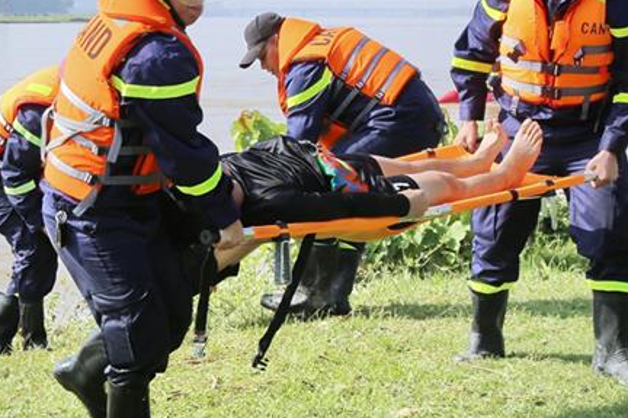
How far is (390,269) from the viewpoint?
11.2 metres

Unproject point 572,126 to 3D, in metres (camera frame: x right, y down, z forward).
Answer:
(1.30, -0.42, 7.40)

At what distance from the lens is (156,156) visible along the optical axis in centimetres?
538

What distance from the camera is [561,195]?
11.9 metres

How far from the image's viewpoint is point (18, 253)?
342 inches

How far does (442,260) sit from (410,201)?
16.1ft

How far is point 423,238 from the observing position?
36.9ft

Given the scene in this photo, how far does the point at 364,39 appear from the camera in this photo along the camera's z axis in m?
8.84

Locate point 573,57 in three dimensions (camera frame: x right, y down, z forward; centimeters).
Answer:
(127, -74, 717)

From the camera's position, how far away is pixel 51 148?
557 centimetres

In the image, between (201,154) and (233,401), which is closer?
(201,154)

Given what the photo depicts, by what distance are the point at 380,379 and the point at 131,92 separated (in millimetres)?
2583

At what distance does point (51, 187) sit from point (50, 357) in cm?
262

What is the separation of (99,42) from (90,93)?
19 cm

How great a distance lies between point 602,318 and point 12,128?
134 inches

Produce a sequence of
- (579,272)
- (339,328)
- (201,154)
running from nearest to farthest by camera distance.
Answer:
1. (201,154)
2. (339,328)
3. (579,272)

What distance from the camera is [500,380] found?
7.28 metres

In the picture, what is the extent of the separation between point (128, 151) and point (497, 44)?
2.76m

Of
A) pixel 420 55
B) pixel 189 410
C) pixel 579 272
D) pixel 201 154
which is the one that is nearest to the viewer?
pixel 201 154

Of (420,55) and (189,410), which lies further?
(420,55)

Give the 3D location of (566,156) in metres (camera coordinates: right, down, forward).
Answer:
(1.27, -0.27, 7.41)

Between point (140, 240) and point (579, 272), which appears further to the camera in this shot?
point (579, 272)

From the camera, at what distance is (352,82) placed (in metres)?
8.73
